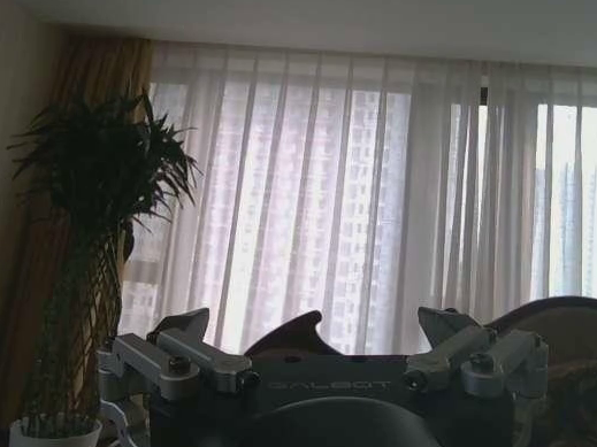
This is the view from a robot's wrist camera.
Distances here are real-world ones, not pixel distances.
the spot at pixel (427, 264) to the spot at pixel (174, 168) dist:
1.41 metres
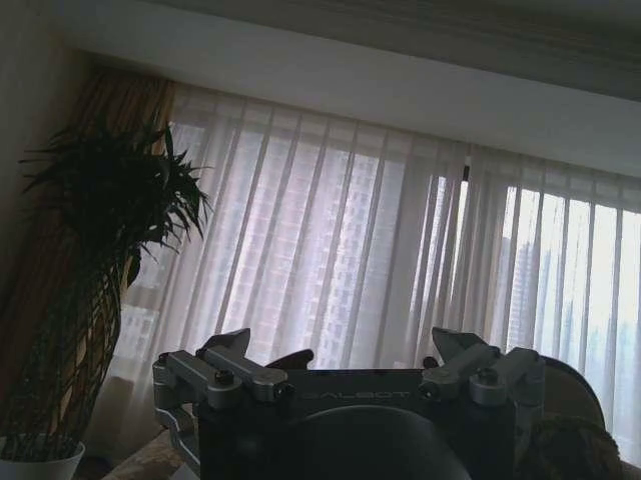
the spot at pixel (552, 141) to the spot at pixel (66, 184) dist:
2.45 metres
